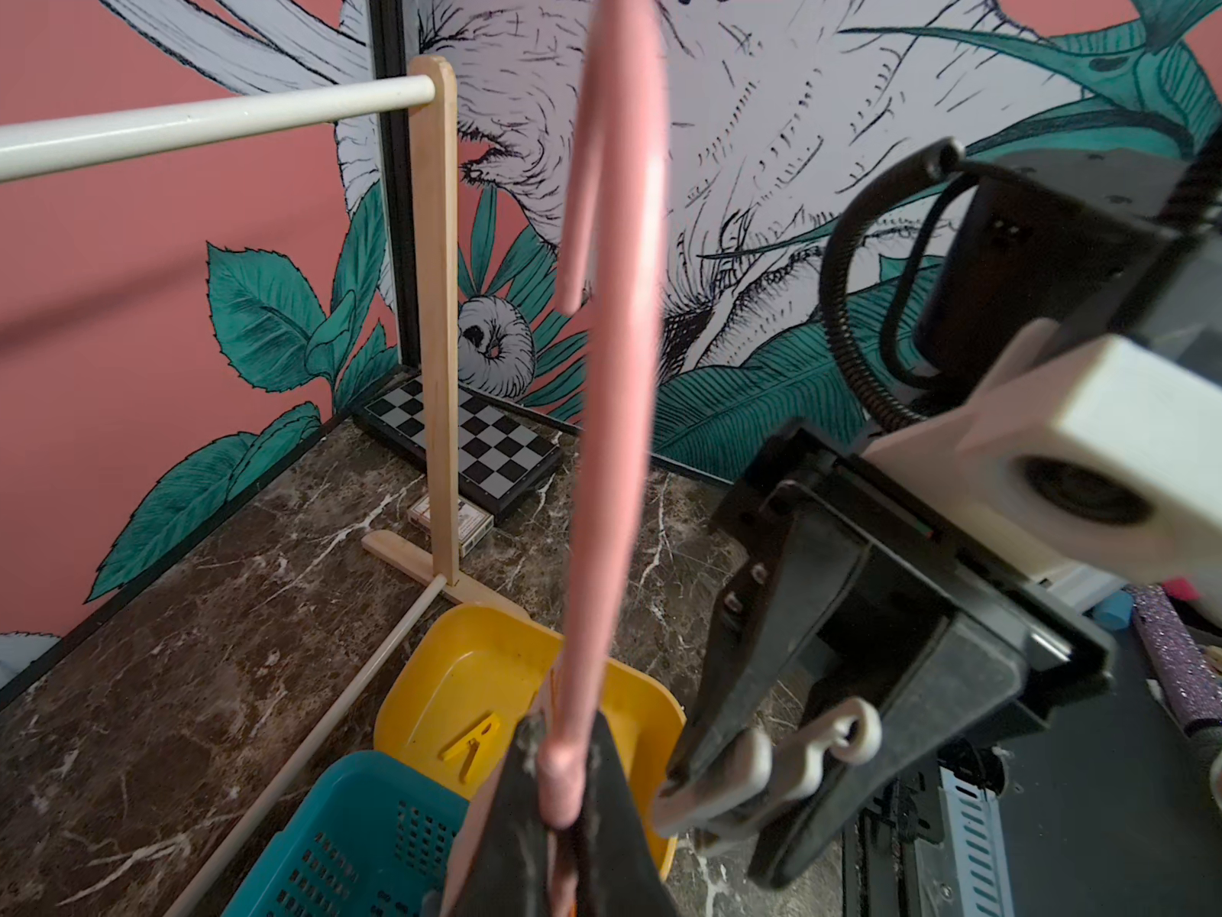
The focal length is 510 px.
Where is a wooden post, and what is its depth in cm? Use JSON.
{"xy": [433, 119], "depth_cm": 30.1}
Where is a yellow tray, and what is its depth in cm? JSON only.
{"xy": [463, 692], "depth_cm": 49.3}
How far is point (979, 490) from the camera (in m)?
0.107
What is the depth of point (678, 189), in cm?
63.0
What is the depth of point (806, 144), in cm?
55.0
